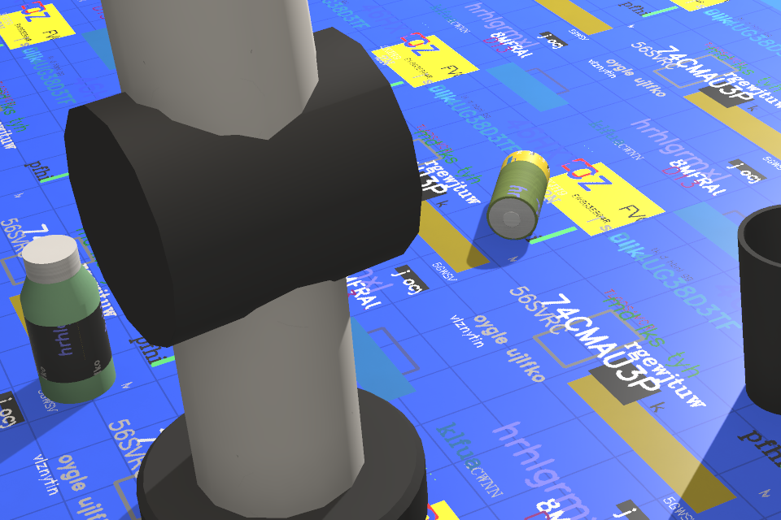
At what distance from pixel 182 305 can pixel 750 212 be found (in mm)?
493

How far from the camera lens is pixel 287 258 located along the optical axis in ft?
2.081

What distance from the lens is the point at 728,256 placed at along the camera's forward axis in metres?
0.948

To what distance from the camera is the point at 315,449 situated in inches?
27.81

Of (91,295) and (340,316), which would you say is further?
(91,295)

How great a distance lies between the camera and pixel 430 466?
2.620ft

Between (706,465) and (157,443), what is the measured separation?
282mm

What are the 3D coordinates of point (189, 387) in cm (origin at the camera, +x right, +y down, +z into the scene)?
(-9.2, 5.9, 70.0)

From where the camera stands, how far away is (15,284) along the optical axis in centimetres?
97.6

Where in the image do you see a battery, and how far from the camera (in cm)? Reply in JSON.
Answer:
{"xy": [518, 195], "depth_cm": 96.4}

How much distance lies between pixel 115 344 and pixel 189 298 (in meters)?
0.310

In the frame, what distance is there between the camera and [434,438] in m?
0.818

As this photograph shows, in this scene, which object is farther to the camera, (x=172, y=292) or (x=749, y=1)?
(x=749, y=1)

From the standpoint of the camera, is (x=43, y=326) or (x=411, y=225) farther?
(x=43, y=326)

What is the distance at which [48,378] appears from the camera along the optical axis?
0.859 metres

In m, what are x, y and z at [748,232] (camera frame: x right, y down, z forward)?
(0.187, -0.014, 0.796)

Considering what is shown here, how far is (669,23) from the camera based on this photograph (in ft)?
4.082

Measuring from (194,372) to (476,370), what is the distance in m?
0.225
